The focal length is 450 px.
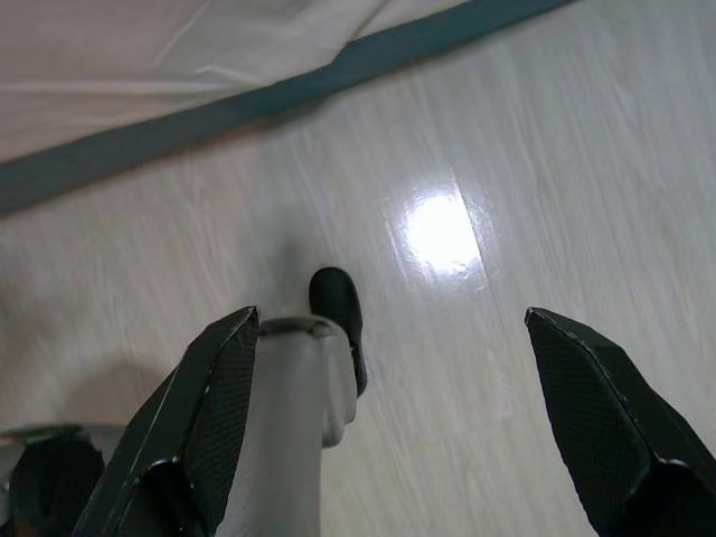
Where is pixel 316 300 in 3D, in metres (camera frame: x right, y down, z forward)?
(-0.057, 0.052, 0.633)

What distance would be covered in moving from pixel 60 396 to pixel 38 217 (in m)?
0.274

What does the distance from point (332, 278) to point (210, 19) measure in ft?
1.221

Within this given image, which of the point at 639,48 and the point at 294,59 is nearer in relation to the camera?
the point at 294,59

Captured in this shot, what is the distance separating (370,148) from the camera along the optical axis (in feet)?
2.111

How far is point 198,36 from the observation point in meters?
0.344

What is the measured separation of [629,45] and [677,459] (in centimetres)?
73.0

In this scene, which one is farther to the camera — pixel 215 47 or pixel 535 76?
pixel 535 76

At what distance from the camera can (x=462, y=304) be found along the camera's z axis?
2.143 ft

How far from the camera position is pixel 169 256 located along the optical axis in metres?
0.666

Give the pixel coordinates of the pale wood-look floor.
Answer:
[481, 168]

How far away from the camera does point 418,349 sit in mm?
659

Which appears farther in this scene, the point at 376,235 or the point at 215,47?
the point at 376,235

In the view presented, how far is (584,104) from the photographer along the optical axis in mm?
631

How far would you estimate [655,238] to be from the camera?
64.1 cm

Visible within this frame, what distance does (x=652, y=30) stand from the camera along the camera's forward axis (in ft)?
2.039

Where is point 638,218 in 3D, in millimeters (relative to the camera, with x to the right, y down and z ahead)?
(400, -63, 640)

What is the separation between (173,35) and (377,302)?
427 millimetres
